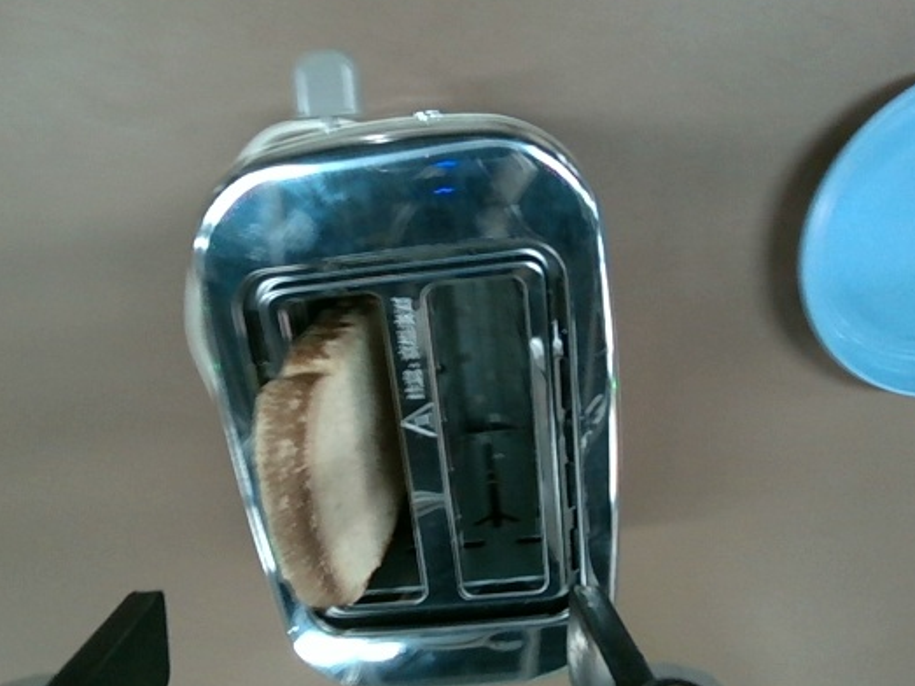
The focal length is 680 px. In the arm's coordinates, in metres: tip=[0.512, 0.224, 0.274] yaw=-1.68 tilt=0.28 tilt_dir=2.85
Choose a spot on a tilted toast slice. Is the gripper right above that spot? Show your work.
Tilted toast slice: pixel (331, 461)
Going straight down, the gripper lands at: (401, 409)
Error right in the image ≈ -0.023 m
Error up in the image ≈ -0.008 m
Image right, in the arm's axes = (cos(yaw), sin(yaw)) = (cos(-1.68), sin(-1.68)) = (-0.109, -0.994)
Image up, in the arm's axes = (-sin(yaw), cos(yaw)) = (0.994, -0.109)
Move = error right × image right + error up × image up = -0.023 × (-0.109, -0.994) + (-0.008) × (0.994, -0.109) = (-0.005, 0.024) m
Target = tip + move = (0.512, 0.224) + (-0.005, 0.024) = (0.507, 0.248) m
Length of the move = √((-0.005)² + 0.024²) = 0.025 m
Lined up (within 0.02 m)? 0.025 ≥ 0.02, so no
